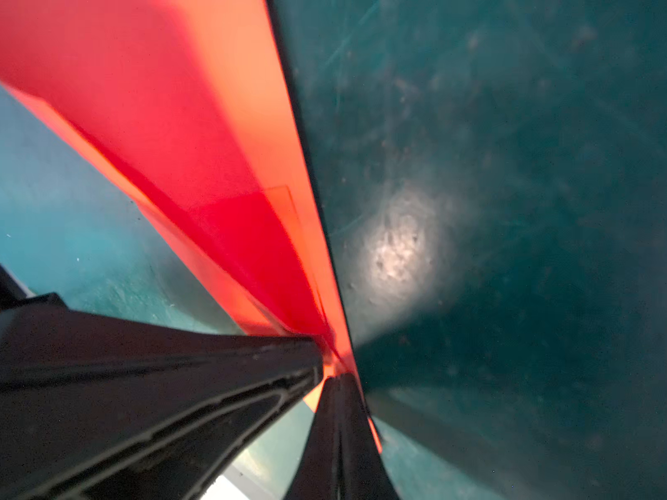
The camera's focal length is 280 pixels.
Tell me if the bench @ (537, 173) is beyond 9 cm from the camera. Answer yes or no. no
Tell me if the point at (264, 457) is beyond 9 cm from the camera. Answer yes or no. yes
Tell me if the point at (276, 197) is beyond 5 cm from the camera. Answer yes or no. yes
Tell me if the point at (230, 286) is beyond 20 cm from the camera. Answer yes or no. no
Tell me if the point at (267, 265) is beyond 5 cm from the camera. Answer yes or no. yes
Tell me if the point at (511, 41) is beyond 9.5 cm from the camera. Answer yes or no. no
